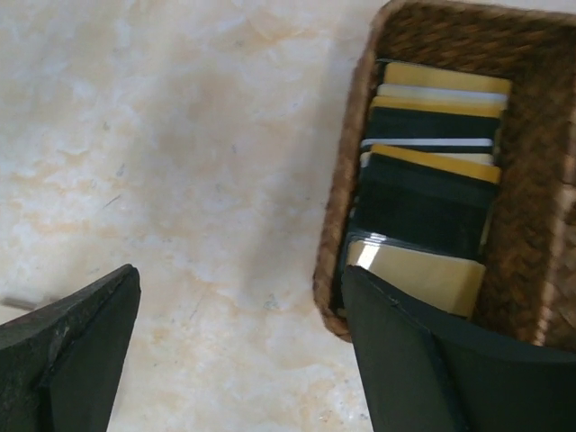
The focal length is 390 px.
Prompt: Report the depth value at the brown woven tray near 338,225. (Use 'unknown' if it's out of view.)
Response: About 21.1 cm.

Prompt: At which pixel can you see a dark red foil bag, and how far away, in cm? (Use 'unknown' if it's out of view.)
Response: unknown

